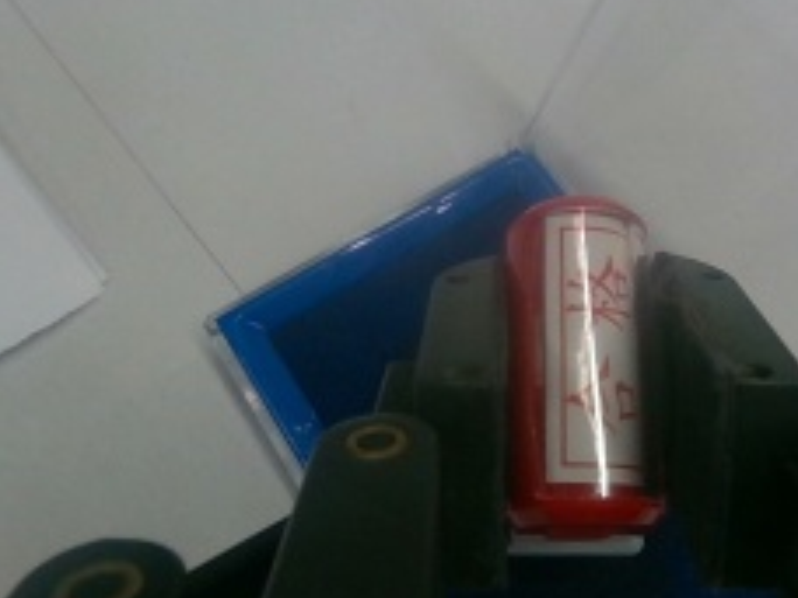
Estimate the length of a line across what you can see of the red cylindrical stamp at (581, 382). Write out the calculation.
Actual size: about 4.2 cm
Edges: (576, 197), (586, 536)
Size in the image = sqrt((586 - 576)^2 + (536 - 197)^2) = 339 px
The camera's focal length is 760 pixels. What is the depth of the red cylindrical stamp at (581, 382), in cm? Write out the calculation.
Distance = focal length * actual size / size in the image = 760 * 4.2 / 339 = 9.4 cm
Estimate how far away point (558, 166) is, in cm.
20.4
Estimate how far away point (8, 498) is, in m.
0.160
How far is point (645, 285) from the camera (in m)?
0.097
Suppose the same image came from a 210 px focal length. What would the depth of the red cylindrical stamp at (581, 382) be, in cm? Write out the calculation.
Distance = focal length * actual size / size in the image = 210 * 4.2 / 339 = 2.6 cm
